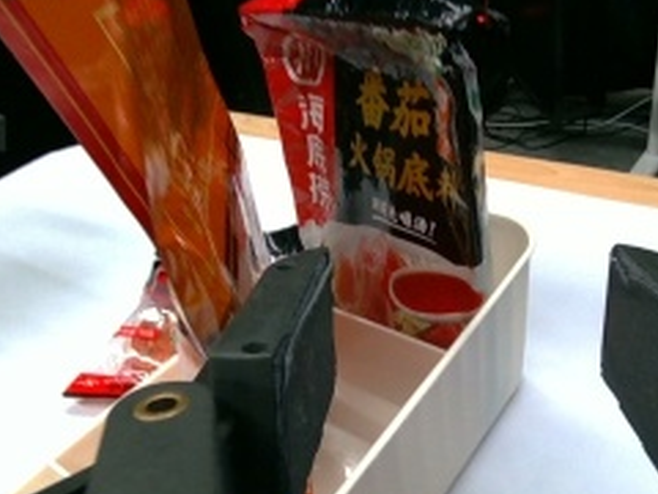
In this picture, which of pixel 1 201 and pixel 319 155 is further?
pixel 1 201

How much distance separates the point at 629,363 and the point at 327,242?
23.4 cm

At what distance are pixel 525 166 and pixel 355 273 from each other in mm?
284

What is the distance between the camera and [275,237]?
44.3 cm

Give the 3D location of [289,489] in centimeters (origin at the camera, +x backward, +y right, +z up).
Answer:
(-7.5, -0.5, -3.0)

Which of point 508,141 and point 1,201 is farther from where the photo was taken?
point 508,141

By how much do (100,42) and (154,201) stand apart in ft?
0.097

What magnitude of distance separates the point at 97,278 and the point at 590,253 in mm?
364

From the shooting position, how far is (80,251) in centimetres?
52.4

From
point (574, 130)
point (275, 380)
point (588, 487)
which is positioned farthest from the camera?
point (574, 130)

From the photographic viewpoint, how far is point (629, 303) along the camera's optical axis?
0.283 ft

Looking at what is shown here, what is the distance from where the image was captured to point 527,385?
304 mm

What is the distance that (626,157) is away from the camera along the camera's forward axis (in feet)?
5.671

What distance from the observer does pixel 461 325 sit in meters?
0.246

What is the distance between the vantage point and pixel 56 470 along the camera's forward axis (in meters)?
0.264

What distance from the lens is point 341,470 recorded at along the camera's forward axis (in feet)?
0.942

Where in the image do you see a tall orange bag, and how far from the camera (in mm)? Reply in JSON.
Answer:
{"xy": [119, 100], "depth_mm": 111}

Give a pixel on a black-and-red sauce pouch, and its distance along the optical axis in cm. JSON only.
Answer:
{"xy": [401, 127], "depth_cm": 24.0}

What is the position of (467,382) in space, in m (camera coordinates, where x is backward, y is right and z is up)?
(-0.236, 0.056, -0.055)
